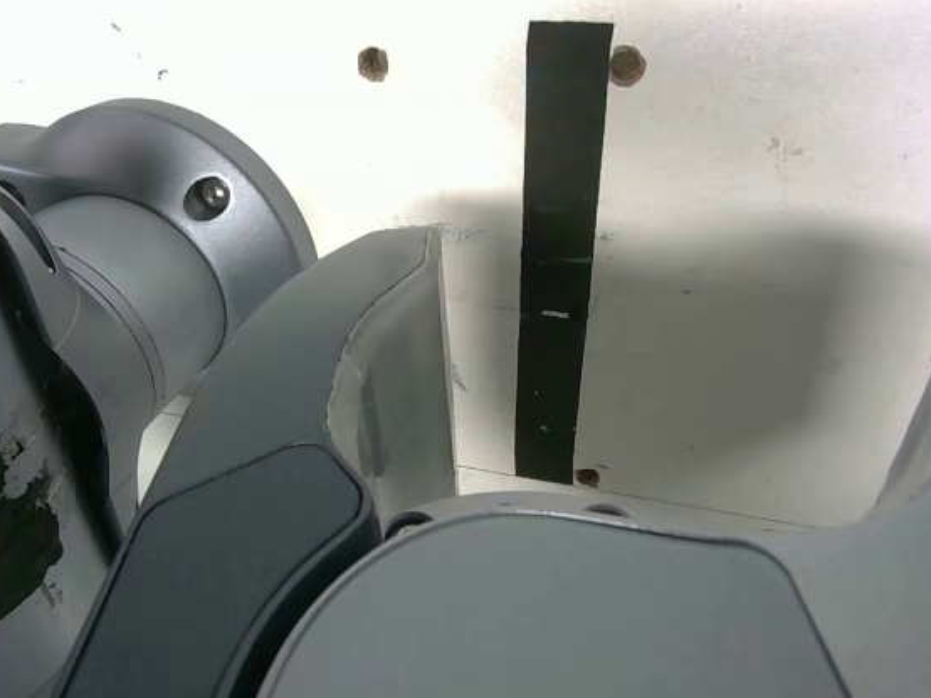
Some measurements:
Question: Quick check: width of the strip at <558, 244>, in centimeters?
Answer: Around 2.0cm across.

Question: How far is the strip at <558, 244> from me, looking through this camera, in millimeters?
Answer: Roughly 183mm from the viewpoint.

